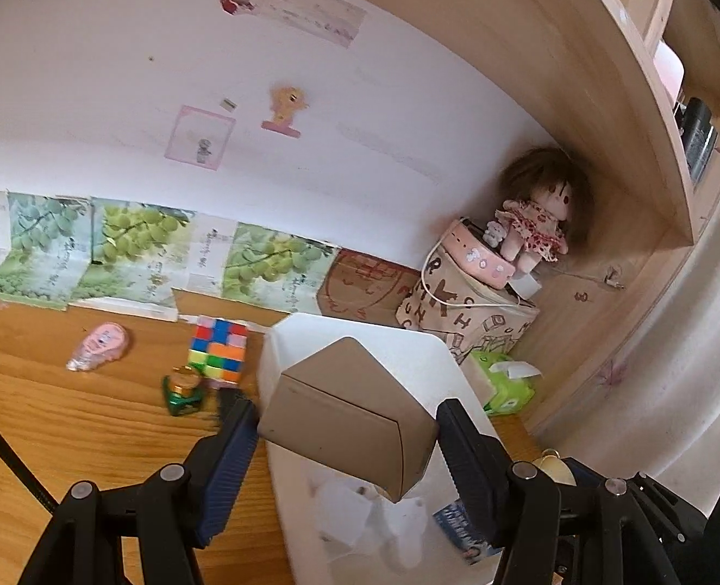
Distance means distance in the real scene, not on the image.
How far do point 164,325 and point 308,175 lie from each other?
0.878ft

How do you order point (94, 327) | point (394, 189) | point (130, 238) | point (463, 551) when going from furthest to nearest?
1. point (394, 189)
2. point (130, 238)
3. point (94, 327)
4. point (463, 551)

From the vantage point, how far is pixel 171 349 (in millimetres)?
339

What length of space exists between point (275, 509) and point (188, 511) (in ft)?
0.803

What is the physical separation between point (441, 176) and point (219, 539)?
535mm

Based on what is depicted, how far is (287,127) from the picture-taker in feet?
1.229

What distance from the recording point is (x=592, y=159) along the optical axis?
441 millimetres

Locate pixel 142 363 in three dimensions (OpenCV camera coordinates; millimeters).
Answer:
(-238, 74, 303)

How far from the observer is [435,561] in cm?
26.0

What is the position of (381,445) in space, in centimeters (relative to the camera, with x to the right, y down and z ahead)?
(0.7, 5.0, 10.1)

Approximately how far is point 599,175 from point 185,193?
0.670m

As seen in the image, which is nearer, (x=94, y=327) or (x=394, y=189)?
(x=94, y=327)

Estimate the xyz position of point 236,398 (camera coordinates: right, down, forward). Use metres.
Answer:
(-0.124, 0.106, 0.307)

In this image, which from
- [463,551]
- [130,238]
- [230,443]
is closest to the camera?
[230,443]

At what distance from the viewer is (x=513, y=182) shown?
19.41 inches

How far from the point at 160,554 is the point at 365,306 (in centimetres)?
56.6

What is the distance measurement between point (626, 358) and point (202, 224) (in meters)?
0.698

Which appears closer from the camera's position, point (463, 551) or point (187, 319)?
point (463, 551)

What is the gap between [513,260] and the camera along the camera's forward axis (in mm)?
504

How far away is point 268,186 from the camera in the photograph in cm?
41.5

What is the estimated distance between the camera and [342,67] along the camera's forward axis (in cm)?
34.4

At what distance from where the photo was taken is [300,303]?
52.3 cm
